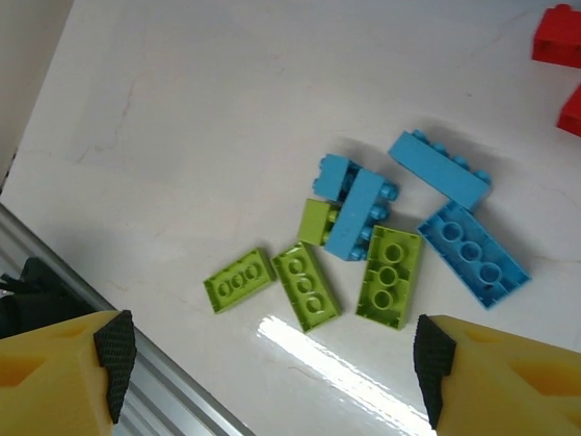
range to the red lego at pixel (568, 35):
23.3 cm.
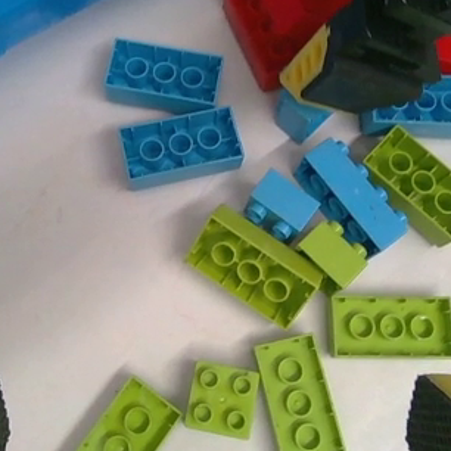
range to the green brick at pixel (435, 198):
31.2 cm.
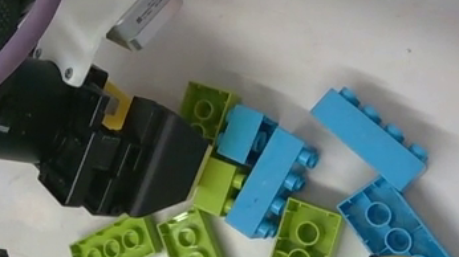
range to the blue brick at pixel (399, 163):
26.8 cm.
